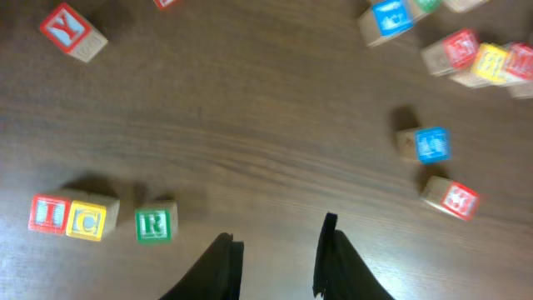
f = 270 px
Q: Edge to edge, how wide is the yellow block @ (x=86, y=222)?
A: 3.0 centimetres, roughly.
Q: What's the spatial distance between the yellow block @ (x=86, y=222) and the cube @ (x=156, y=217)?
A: It comes to 5.9 centimetres.
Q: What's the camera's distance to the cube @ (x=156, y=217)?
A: It's 23.8 centimetres away.
